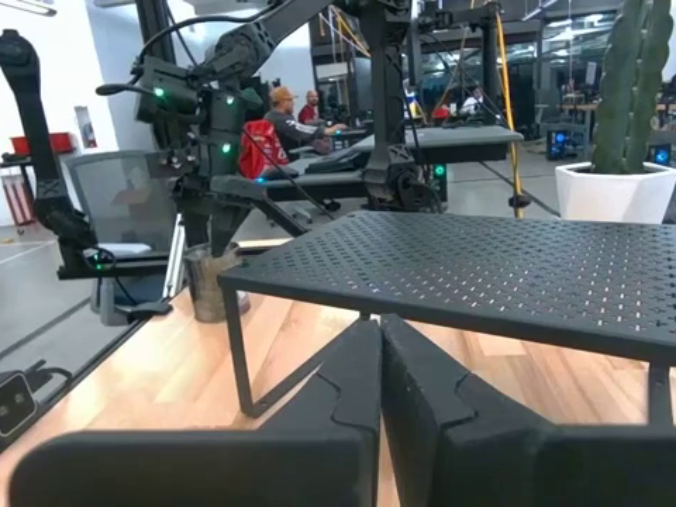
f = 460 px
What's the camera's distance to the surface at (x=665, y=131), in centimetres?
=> 394.0 centimetres
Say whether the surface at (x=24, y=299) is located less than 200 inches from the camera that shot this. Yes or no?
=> yes
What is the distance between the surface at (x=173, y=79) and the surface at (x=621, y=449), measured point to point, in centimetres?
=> 60.9 centimetres
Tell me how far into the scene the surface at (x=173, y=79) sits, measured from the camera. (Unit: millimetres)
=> 555 millimetres
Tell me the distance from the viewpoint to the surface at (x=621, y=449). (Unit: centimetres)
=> 3.5 centimetres
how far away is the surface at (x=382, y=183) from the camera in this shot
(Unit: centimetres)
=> 72.1 centimetres
